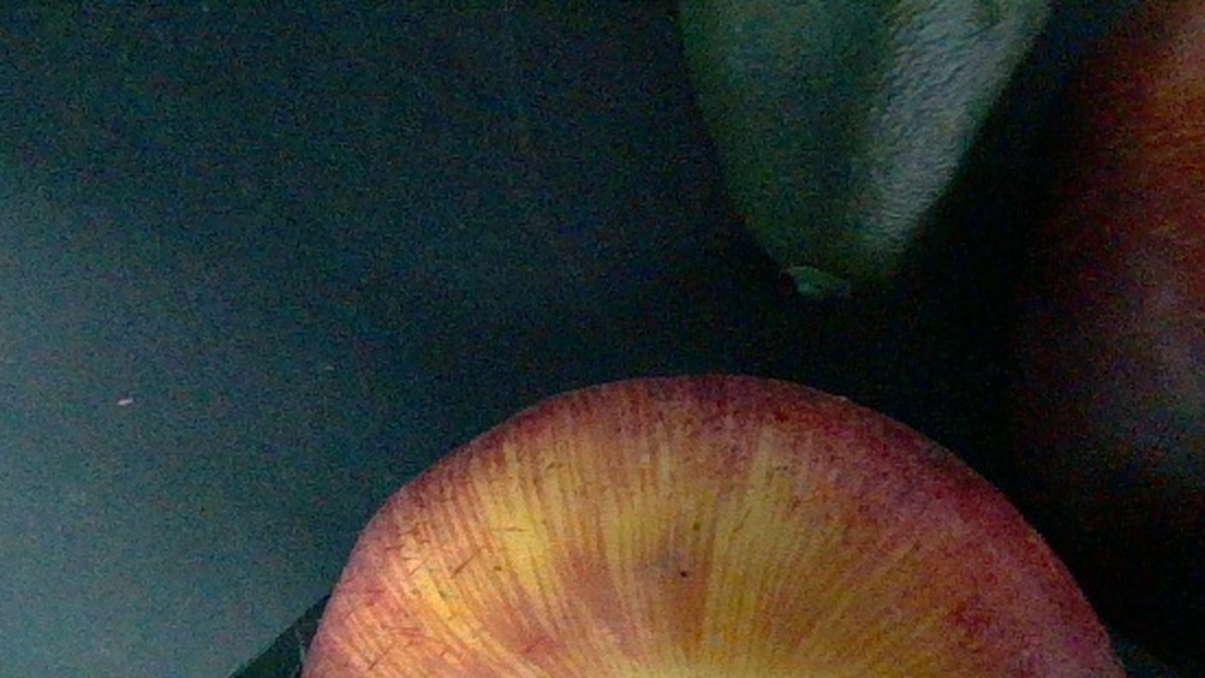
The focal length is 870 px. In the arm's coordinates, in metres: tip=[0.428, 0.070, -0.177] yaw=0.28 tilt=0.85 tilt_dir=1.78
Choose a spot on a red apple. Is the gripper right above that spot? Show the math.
Red apple: at (700, 657)
Spot straight below the gripper: (691, 623)
Gap right in the picture ≈ -0.006 m
Gap up in the picture ≈ -0.007 m
Picture right, in the arm's axes = (cos(yaw), sin(yaw)) = (cos(0.28), sin(0.28)) = (0.961, 0.276)
Picture up, in the arm's axes = (-sin(yaw), cos(yaw)) = (-0.276, 0.961)
Move = gap right × picture right + gap up × picture up = -0.006 × (0.961, 0.276) + (-0.007) × (-0.276, 0.961) = (-0.004, -0.008) m
New position = tip + move = (0.428, 0.070) + (-0.004, -0.008) = (0.424, 0.062) m
Length of the move = √((-0.004)² + (-0.008)²) = 0.009 m
Lined up (within 0.02 m)? 0.009 < 0.02, so yes
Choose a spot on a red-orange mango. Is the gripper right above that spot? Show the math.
Red-orange mango: at (1192, 309)
Spot straight below the gripper: (691, 623)
Gap right in the picture ≈ 0.051 m
Gap up in the picture ≈ 0.031 m
Picture right, in the arm's axes = (cos(yaw), sin(yaw)) = (cos(0.28), sin(0.28)) = (0.961, 0.276)
Picture up, in the arm's axes = (-sin(yaw), cos(yaw)) = (-0.276, 0.961)
Move = gap right × picture right + gap up × picture up = 0.051 × (0.961, 0.276) + 0.031 × (-0.276, 0.961) = (0.040, 0.044) m
New position = tip + move = (0.428, 0.070) + (0.040, 0.044) = (0.468, 0.114) m
Length of the move = √(0.040² + 0.044²) = 0.059 m
Lined up (within 0.02 m)? 0.059 ≥ 0.02, so no
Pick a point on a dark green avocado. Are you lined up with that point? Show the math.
Dark green avocado: at (864, 68)
Spot straight below the gripper: (691, 623)
Gap right in the picture ≈ 0.016 m
Gap up in the picture ≈ 0.058 m
Picture right, in the arm's axes = (cos(yaw), sin(yaw)) = (cos(0.28), sin(0.28)) = (0.961, 0.276)
Picture up, in the arm's axes = (-sin(yaw), cos(yaw)) = (-0.276, 0.961)
Move = gap right × picture right + gap up × picture up = 0.016 × (0.961, 0.276) + 0.058 × (-0.276, 0.961) = (-0.001, 0.060) m
New position = tip + move = (0.428, 0.070) + (-0.001, 0.060) = (0.427, 0.130) m
Length of the move = √((-0.001)² + 0.060²) = 0.060 m
Lined up (within 0.02 m)? 0.060 ≥ 0.02, so no
